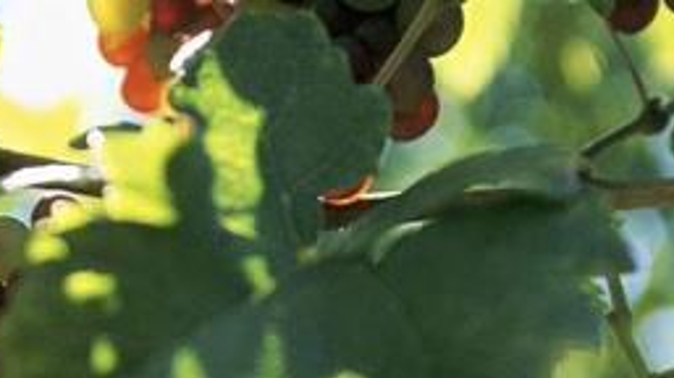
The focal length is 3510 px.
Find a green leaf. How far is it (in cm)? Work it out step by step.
Position in the image: (276, 140)
Edge pixels: (266, 17), (292, 258)
Apparent size = √((292 - 266)² + (258 - 17)²) = 242 px
Physical size ≈ 4.7 cm
Depth = focal length · physical size / apparent size = 3510 · 4.7 / 242 = 68.2 cm
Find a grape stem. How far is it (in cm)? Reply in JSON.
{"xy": [667, 106], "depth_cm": 90.2}
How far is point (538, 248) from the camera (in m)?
0.662
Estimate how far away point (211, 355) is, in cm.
65.7
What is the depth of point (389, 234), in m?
0.674
